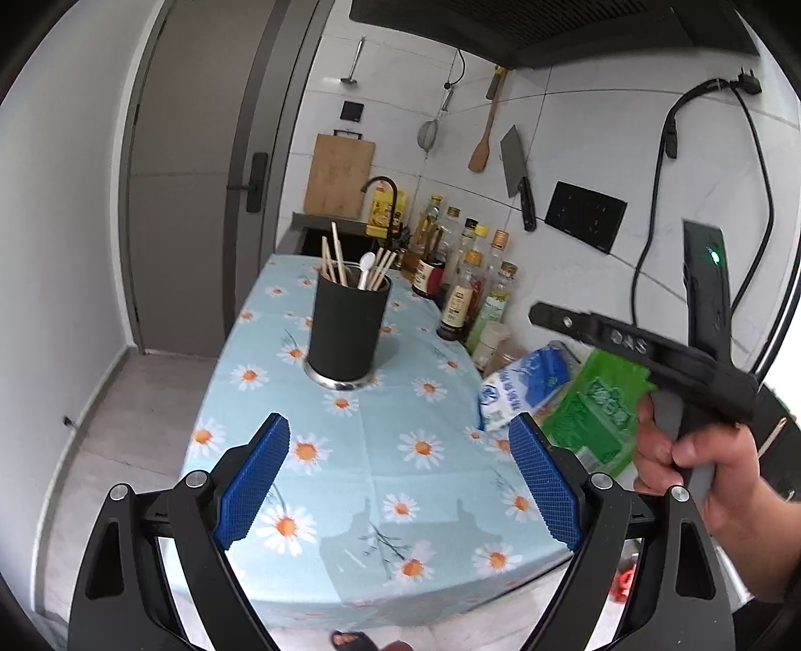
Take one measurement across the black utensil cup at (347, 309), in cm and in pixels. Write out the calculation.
Actual size ~ 19.0 cm
Edges: (329, 387), (357, 268)
Apparent size = sqrt((357 - 329)**2 + (387 - 268)**2) = 122 px
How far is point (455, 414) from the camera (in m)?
0.480
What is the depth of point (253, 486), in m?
0.080
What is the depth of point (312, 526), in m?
0.269
